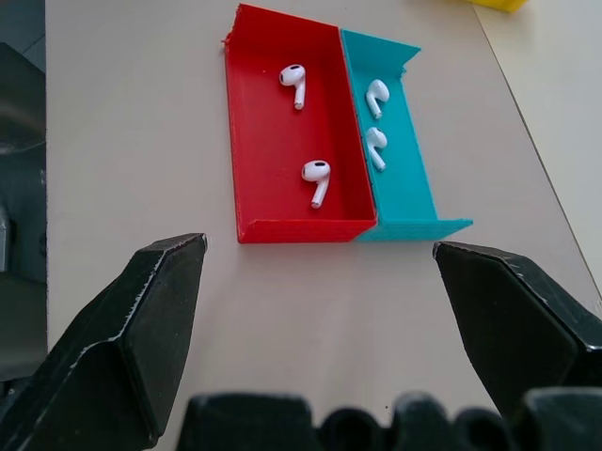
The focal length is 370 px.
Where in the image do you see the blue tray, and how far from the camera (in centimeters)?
(404,189), 26.4 centimeters

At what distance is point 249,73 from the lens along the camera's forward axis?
0.251 metres

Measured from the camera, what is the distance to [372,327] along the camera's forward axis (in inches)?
8.52

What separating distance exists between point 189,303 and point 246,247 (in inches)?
4.76

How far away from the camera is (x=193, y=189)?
210 mm

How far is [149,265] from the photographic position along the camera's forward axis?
71 millimetres

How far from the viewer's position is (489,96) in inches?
13.91

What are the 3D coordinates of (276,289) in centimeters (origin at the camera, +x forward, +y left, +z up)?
(20.6, 1.2, -3.6)

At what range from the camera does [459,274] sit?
91 mm

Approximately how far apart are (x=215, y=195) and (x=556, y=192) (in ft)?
1.002

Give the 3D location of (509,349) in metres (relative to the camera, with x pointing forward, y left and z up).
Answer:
(0.073, -0.042, -0.025)

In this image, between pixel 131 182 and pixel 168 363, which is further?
pixel 131 182

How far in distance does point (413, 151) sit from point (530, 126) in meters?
0.164

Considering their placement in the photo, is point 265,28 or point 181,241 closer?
point 181,241

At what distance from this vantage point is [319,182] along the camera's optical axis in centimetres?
23.2

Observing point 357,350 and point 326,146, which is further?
point 326,146

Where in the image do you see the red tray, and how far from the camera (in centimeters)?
[253, 142], 23.1 centimeters

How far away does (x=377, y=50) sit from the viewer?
27.7 cm

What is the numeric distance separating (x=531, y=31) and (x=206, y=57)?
393mm
